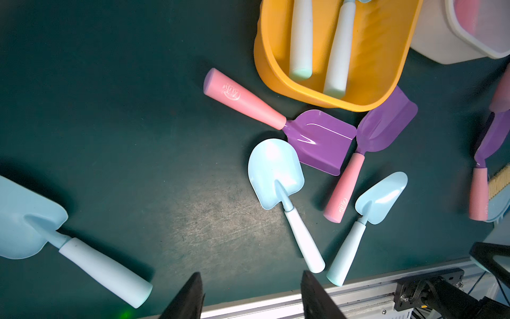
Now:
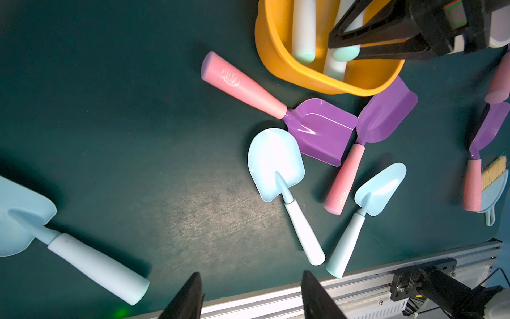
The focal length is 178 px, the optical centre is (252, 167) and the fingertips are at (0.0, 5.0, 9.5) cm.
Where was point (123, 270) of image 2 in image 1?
[128, 273]
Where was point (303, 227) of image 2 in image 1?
[303, 235]
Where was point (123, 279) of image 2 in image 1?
[128, 283]
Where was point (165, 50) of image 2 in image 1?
[169, 67]
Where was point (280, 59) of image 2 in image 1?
[277, 78]
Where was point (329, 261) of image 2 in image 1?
[329, 269]
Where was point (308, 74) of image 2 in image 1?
[304, 90]
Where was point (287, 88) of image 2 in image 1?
[285, 101]
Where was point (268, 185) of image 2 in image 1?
[268, 193]
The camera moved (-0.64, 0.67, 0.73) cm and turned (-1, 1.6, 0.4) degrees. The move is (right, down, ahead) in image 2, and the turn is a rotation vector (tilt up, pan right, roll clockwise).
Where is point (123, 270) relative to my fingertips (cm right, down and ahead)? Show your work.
Match in image 1: (128, 273)
Lens distortion: small
With the camera's turn undone = (128, 273) rotated by (1, -1.6, -0.4) degrees = (123, 272)
Shift in y = 272 - 270 = 2 px, too small to triangulate
Depth ≈ 19.9 cm
Right of the camera ≈ -14.5 cm
Down from the camera ≈ 10.7 cm
Offset = (right, down, depth) - fingertips = (-14.5, 10.7, 19.9) - (0.0, 5.0, 9.5) = (-14.5, 5.7, 10.4) cm
Between the fingers? no
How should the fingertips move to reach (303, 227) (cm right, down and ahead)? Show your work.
Match in image 1: (303, 235)
Lens distortion: small
With the camera's turn undone = (303, 235) rotated by (1, -1.6, -0.4) degrees = (298, 231)
Shift in x = 298 - 303 = -5 px, too small to triangulate
Depth ≈ 25.8 cm
Right of the camera ≈ 7.4 cm
Down from the camera ≈ 8.2 cm
Offset = (right, down, depth) - fingertips = (7.4, 8.2, 25.8) - (0.0, 5.0, 9.5) = (7.4, 3.2, 16.3) cm
Between the fingers? no
